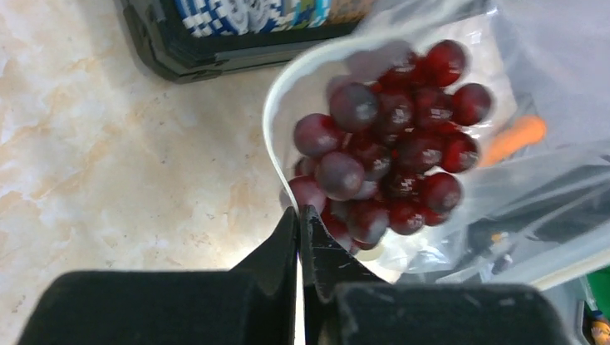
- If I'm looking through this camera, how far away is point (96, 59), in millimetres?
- 214mm.
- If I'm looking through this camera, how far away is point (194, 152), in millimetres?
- 249mm.
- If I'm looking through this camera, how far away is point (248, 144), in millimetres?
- 278mm.
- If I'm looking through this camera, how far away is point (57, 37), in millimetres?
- 202mm.
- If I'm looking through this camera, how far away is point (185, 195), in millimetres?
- 243mm.
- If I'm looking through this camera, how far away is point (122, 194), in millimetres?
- 217mm.
